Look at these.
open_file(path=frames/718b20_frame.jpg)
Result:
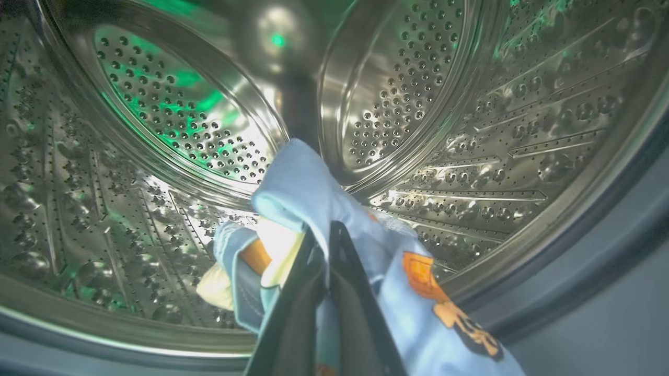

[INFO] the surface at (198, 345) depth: 172 mm
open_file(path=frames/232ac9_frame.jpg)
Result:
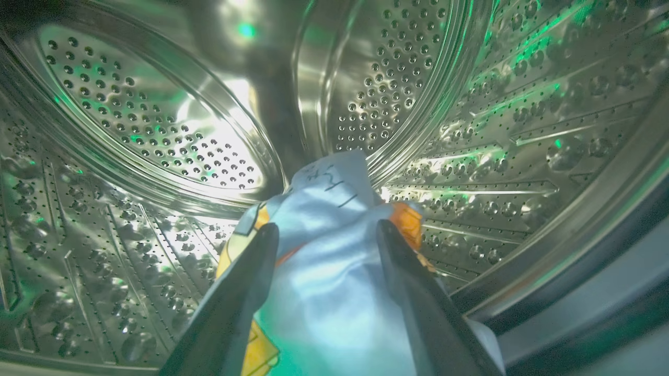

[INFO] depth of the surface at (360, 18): 257 mm
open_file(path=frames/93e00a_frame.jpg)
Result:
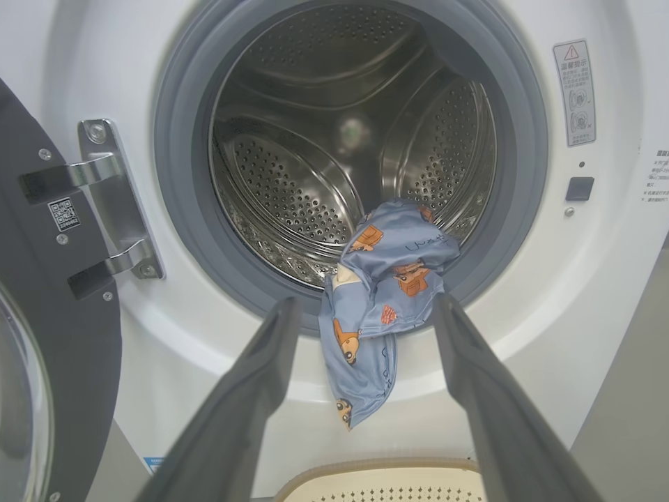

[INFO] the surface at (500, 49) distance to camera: 251 mm
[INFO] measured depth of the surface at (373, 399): 334 mm
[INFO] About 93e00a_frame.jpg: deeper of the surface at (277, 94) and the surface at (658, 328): The surface at (658, 328)
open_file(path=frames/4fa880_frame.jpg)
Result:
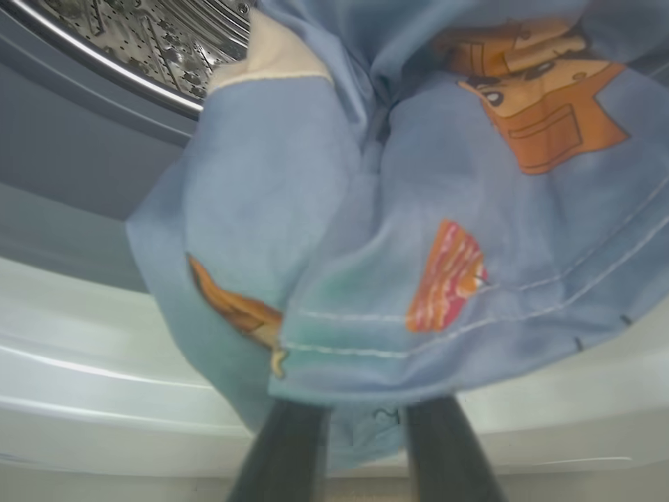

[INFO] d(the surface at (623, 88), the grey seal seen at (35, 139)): 162 mm
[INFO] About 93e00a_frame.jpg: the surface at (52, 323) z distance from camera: 250 mm
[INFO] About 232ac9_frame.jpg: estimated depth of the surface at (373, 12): 256 mm
